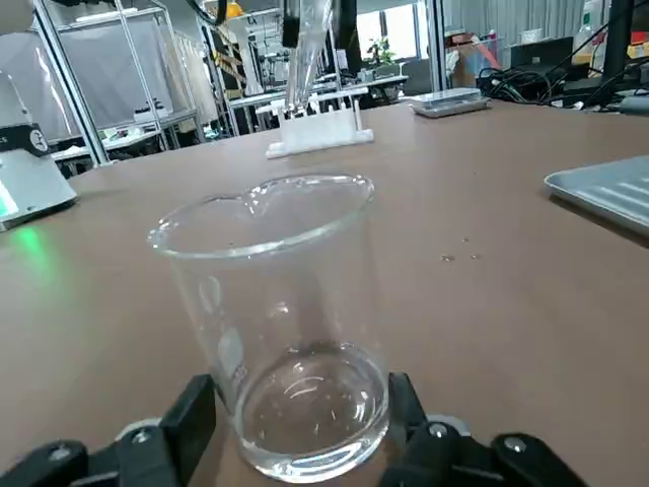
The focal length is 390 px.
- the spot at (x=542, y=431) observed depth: 5.7 inches
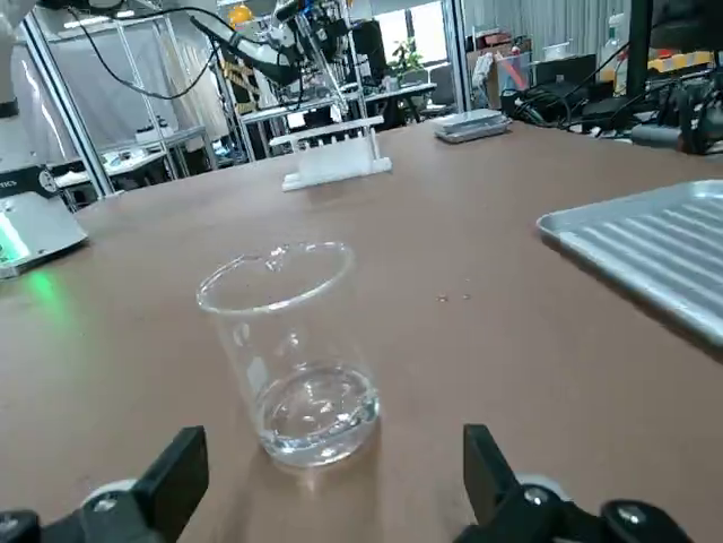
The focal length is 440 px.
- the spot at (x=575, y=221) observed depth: 16.8 inches
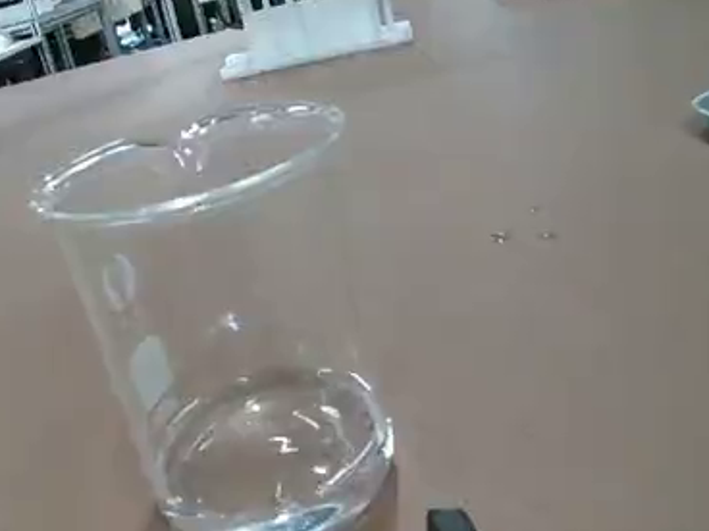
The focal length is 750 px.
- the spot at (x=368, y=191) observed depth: 16.5 inches
